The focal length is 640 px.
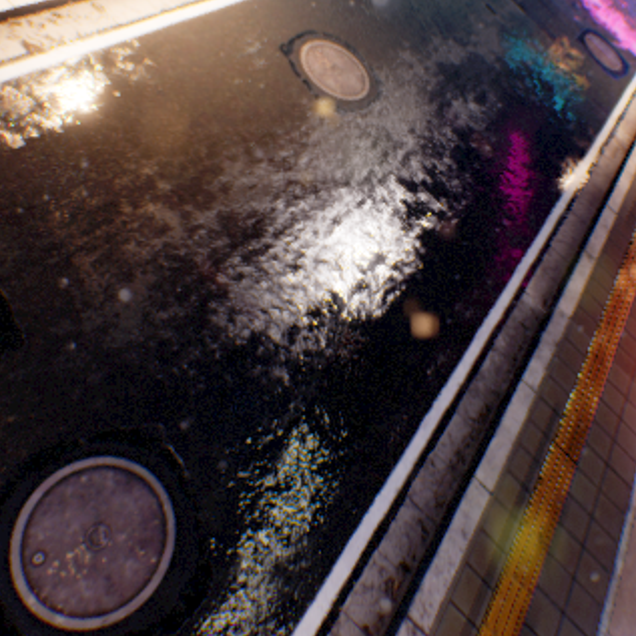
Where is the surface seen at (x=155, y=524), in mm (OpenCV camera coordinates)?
(-1122, 1396, 5008)

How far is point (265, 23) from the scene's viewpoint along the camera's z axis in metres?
7.96

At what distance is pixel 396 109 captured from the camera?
8.45 metres

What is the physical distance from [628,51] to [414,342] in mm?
11298

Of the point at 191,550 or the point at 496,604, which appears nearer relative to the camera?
the point at 191,550

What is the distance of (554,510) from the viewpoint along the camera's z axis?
6467mm

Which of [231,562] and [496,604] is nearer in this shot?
[231,562]

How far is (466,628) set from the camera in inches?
218

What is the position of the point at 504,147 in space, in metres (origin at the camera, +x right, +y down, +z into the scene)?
(2.86, -2.62, 9.31)

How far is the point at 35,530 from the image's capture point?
4.66 meters

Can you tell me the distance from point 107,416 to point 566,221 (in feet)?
22.8

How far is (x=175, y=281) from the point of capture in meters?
5.84

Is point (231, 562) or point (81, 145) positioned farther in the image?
point (81, 145)

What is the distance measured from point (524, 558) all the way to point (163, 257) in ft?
13.8

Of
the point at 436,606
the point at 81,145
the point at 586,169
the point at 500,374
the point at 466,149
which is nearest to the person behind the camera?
the point at 436,606

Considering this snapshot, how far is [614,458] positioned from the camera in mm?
7175

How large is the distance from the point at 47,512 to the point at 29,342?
47.7 inches

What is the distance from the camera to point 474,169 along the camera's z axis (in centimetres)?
869

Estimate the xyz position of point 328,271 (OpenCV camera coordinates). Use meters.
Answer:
(0.12, -0.52, 6.69)

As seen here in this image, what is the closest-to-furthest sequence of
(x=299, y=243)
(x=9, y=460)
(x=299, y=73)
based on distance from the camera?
(x=9, y=460) < (x=299, y=243) < (x=299, y=73)

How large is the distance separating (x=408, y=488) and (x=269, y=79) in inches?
191

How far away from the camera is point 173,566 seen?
16.3 feet

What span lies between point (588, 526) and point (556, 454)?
0.70 meters
